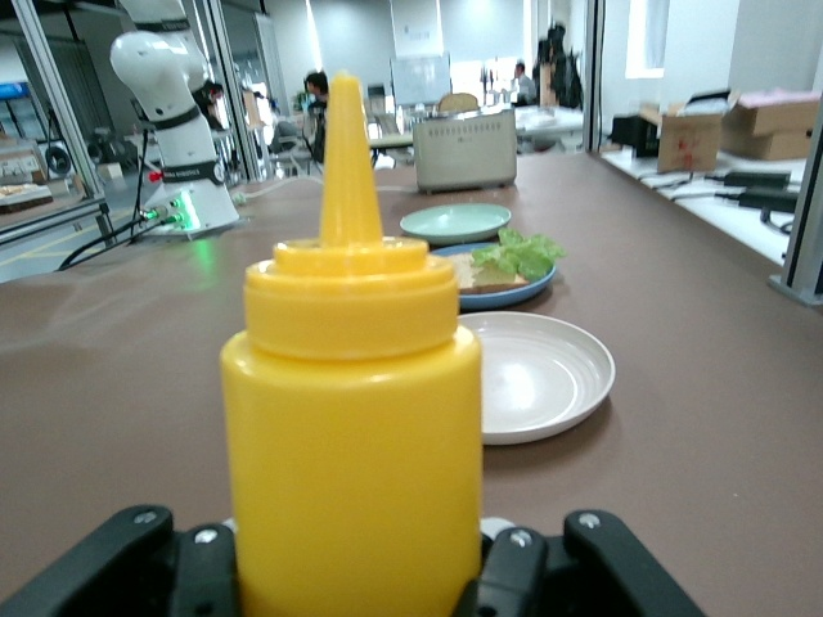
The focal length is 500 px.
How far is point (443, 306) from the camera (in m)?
0.09
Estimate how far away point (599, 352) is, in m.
0.43
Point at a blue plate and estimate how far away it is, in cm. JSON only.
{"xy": [502, 298], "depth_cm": 56.8}
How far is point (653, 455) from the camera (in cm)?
34.7
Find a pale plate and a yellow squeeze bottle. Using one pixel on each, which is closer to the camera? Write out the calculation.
Pale plate: at (439, 225), depth ≈ 89.3 cm
Yellow squeeze bottle: at (352, 366), depth ≈ 7.9 cm
Comparison: 7.9 < 89.3
Closer to the camera: yellow squeeze bottle
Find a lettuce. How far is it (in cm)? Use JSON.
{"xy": [521, 256], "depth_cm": 63.7}
